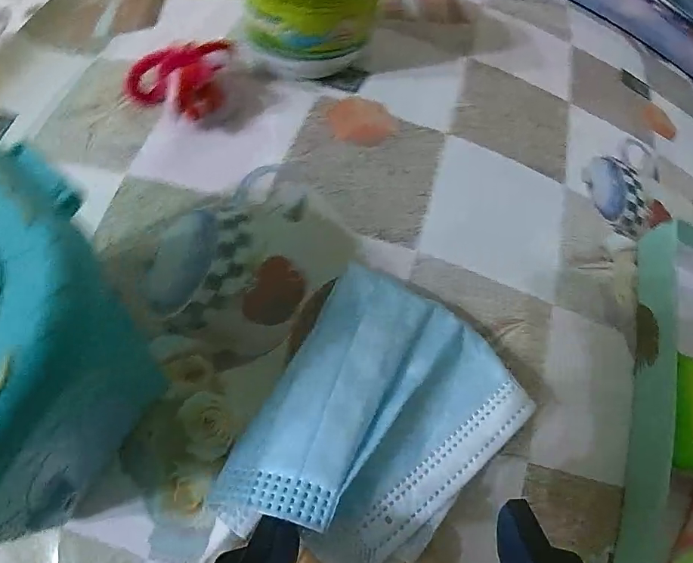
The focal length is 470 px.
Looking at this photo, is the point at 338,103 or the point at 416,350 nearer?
the point at 416,350

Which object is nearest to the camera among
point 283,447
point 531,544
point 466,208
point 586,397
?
point 531,544

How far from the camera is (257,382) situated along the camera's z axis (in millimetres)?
153

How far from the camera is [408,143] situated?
0.201 metres

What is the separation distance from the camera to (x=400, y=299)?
14.6cm

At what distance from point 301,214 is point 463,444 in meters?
0.104

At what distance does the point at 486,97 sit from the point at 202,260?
0.161m

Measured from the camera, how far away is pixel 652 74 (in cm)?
27.4

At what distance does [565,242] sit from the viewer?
7.65 inches

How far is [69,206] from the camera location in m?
0.083

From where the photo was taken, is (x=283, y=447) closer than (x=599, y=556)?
Yes

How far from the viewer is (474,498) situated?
0.146m

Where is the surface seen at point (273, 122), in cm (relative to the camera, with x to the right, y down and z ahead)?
(-3.3, -7.1, 19.6)

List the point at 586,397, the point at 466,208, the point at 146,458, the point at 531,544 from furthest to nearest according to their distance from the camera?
1. the point at 466,208
2. the point at 586,397
3. the point at 146,458
4. the point at 531,544

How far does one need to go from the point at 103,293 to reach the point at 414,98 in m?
0.178

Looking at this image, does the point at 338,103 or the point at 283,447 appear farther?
the point at 338,103

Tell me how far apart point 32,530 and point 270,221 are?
133 mm

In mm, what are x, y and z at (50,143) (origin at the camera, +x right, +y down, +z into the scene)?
(-138, -73, 180)

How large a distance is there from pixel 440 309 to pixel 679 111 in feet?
0.906

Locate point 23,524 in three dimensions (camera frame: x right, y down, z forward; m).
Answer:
(-0.084, 0.053, 0.084)

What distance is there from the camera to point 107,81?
0.198 metres

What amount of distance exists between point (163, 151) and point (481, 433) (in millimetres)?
168

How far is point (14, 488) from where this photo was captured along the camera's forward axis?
7.0cm
